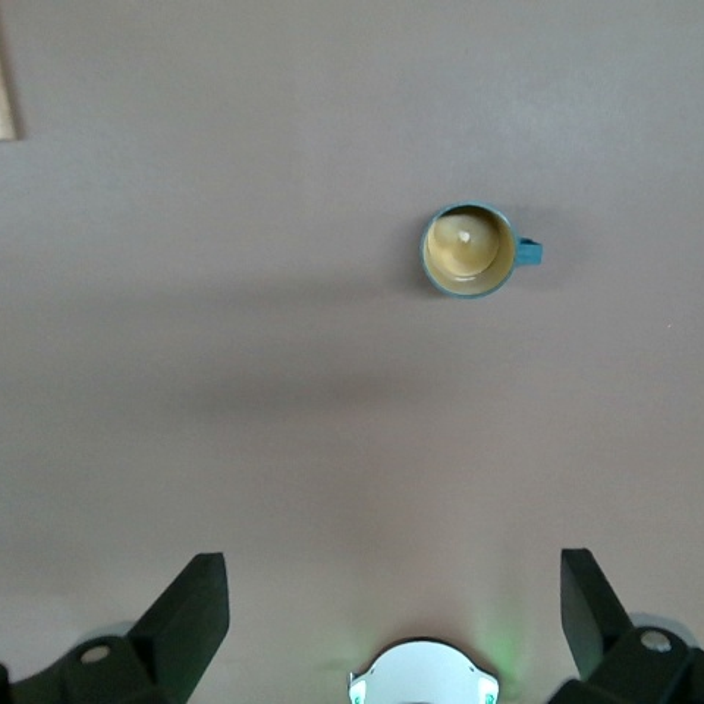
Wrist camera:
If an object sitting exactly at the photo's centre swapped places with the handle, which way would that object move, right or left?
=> right
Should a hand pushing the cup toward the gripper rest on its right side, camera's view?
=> yes
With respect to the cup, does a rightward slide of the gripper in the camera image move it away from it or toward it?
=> toward it
